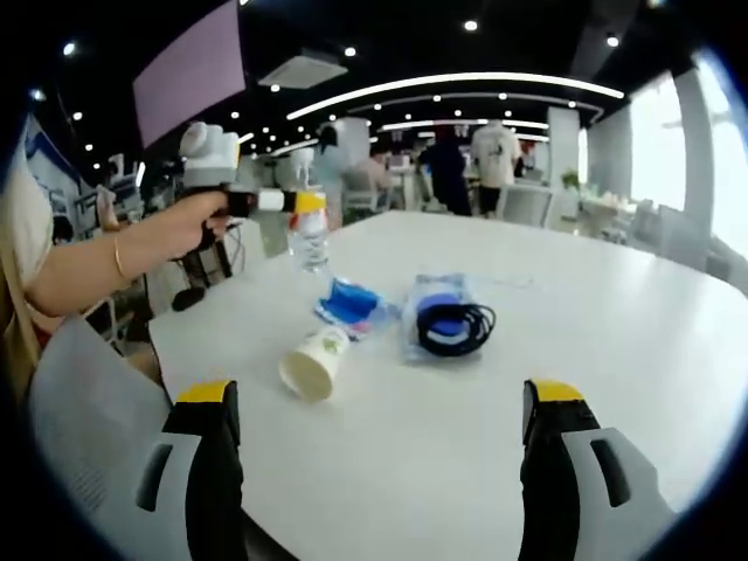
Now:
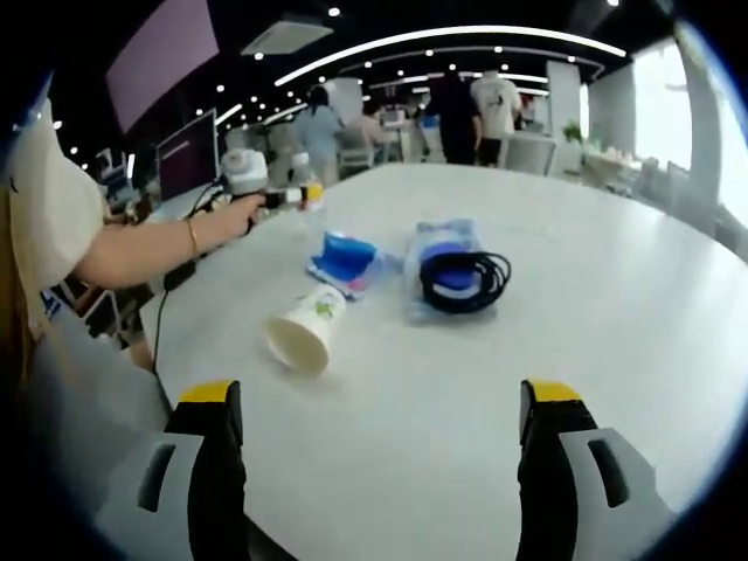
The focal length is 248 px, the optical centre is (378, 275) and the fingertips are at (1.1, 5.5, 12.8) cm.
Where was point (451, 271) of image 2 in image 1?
[444, 320]
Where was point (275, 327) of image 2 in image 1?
[285, 358]
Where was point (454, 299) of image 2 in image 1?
[444, 344]
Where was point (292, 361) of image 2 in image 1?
[299, 388]
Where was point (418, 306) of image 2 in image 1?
[414, 349]
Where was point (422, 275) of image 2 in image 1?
[418, 322]
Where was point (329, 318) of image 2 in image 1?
[335, 353]
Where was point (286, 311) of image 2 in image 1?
[296, 345]
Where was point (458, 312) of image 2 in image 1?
[448, 355]
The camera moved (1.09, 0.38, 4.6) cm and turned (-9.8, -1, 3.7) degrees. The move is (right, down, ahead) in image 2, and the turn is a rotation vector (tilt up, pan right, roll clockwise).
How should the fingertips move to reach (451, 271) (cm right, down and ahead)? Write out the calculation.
Match in image 1: (444, 320)
Lens distortion: small
Corrected for the turn = (444, 320) rotated by (9.8, 1, -3.7) degrees = (449, 273)
Disparity in x = 449 − 451 = -2 px, too small to triangulate
Depth by eye ≈ 32.0 cm
Right of the camera ≈ 9.7 cm
Down from the camera ≈ -0.5 cm
From the fingertips = (right, down, depth) − fingertips = (9.7, -0.5, 32.0) − (1.1, 5.5, 12.8) = (8.6, -6.0, 19.2) cm
Between the fingers? no
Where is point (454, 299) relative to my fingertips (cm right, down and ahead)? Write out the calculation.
Match in image 1: (444, 344)
Lens distortion: small
Corrected for the turn = (444, 344) rotated by (9.8, 1, -3.7) degrees = (449, 296)
Disparity in x = 449 − 454 = -5 px, too small to triangulate
Depth by eye ≈ 26.0 cm
Right of the camera ≈ 8.2 cm
Down from the camera ≈ 2.6 cm
From the fingertips = (right, down, depth) − fingertips = (8.2, 2.6, 26.0) − (1.1, 5.5, 12.8) = (7.1, -2.9, 13.2) cm
Between the fingers? no
